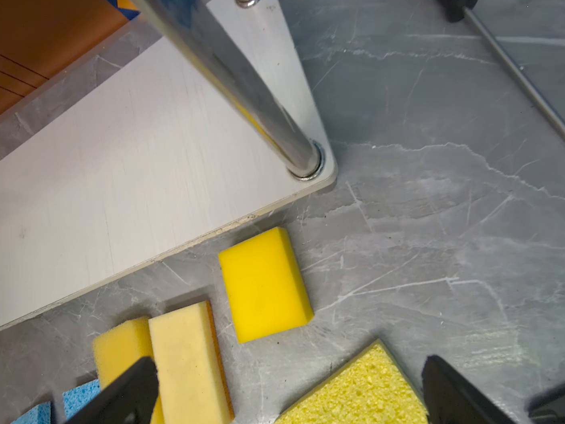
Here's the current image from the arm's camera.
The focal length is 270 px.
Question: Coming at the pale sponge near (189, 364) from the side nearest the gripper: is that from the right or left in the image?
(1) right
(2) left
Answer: (1)

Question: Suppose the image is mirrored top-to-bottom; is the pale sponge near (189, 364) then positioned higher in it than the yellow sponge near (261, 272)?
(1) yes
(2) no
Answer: (1)

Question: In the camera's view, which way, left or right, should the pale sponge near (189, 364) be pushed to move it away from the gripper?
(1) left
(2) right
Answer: (1)

